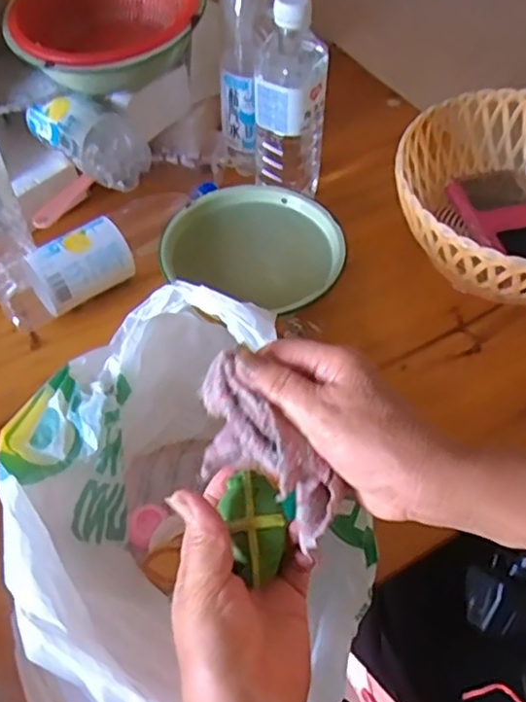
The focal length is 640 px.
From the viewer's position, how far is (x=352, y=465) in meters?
0.328

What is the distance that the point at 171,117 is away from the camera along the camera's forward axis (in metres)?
0.708

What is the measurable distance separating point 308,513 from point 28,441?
0.620 feet

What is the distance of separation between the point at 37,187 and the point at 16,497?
38.5cm

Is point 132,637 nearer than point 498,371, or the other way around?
point 132,637

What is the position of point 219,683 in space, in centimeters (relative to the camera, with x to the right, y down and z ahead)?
(-2.1, 15.8, 29.9)

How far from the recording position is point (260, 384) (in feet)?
1.146

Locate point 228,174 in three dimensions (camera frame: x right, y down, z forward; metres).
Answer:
(-0.038, -0.198, 0.723)

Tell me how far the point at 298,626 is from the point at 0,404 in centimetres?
34.4

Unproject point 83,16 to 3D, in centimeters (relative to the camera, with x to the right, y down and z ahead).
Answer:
(-18.6, -34.5, 66.4)

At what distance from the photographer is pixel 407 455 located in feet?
1.023

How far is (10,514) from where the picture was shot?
0.379m

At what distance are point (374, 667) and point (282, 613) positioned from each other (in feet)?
1.562

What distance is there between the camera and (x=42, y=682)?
0.374m

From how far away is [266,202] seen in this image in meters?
0.652

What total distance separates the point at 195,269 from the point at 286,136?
0.184 metres

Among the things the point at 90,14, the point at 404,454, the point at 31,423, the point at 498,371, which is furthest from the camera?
the point at 90,14

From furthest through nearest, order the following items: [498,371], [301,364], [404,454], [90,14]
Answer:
[90,14] > [498,371] > [301,364] > [404,454]

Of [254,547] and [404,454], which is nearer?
[404,454]

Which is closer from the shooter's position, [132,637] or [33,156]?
[132,637]

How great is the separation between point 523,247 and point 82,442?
0.475 metres

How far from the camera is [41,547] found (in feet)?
1.236

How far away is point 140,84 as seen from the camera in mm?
618
